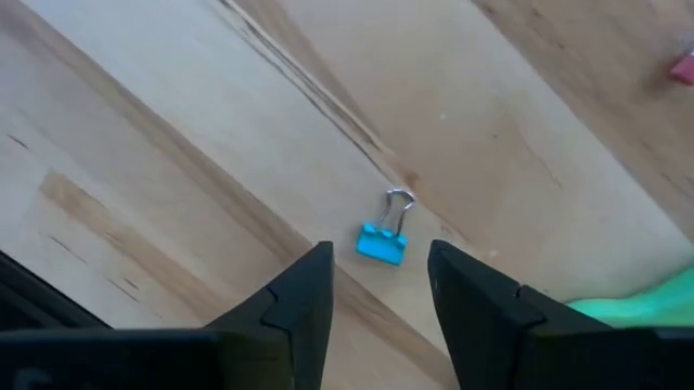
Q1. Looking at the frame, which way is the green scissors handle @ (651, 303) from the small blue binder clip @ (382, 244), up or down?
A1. down

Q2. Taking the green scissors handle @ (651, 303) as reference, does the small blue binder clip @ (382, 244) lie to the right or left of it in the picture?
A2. left

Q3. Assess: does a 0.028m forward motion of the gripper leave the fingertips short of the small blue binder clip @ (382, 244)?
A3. no

